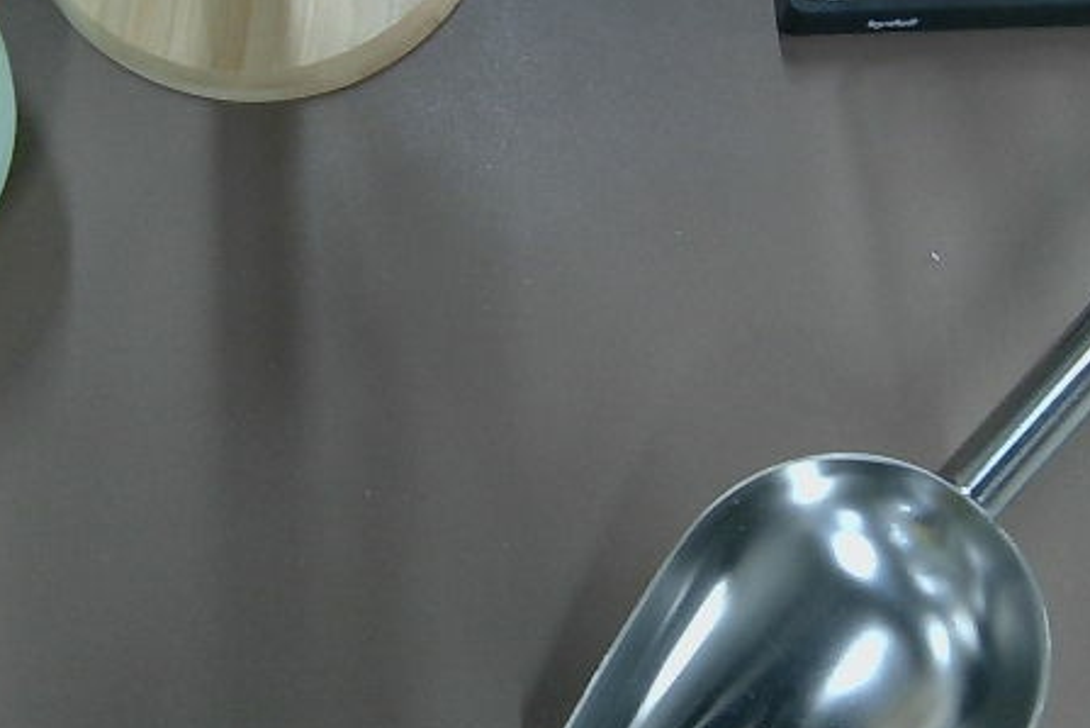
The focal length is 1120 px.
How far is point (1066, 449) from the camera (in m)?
0.337
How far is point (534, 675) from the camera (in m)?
0.319
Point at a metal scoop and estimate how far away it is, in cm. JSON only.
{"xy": [826, 675], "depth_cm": 30.0}
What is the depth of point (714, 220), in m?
0.345
